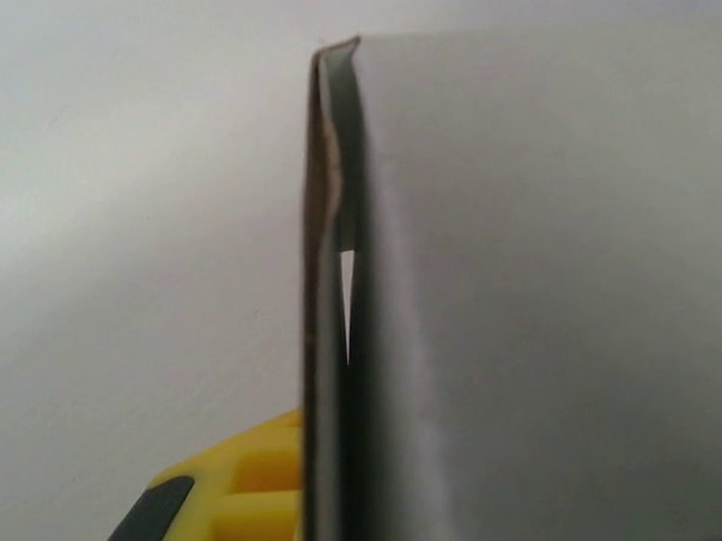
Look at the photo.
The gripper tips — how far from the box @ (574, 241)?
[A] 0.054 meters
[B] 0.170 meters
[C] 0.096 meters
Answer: [C] 0.096 meters
